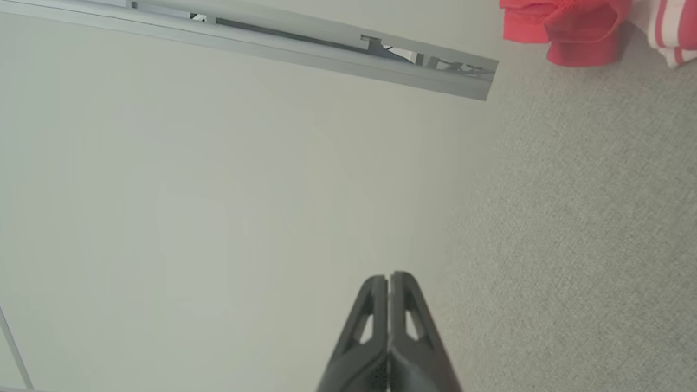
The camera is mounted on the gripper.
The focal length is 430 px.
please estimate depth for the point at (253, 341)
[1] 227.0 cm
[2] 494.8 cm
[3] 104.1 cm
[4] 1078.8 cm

3

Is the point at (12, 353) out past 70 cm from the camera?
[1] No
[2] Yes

2

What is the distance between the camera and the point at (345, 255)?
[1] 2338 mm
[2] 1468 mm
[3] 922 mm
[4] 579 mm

3

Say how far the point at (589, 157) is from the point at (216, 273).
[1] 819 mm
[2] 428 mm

1

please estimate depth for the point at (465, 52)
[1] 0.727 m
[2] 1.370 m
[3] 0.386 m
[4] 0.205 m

1

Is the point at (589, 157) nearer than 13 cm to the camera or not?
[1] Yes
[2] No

2

